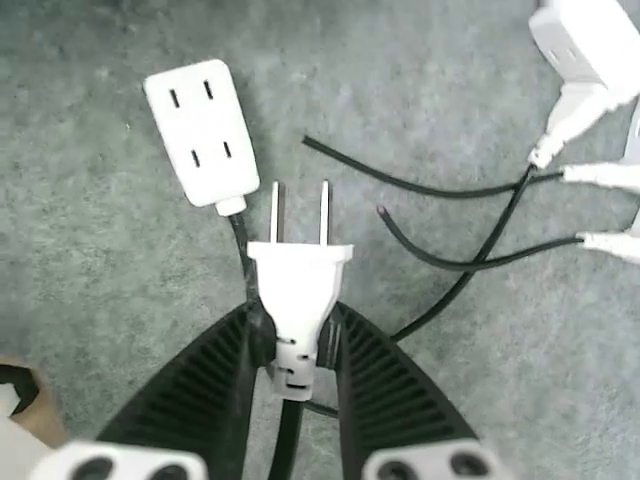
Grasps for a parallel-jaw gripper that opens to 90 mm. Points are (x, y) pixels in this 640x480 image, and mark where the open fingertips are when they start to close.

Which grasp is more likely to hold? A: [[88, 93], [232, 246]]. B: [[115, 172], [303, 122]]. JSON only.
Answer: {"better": "B", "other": "slips"}

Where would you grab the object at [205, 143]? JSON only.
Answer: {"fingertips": [[144, 161], [275, 125]]}

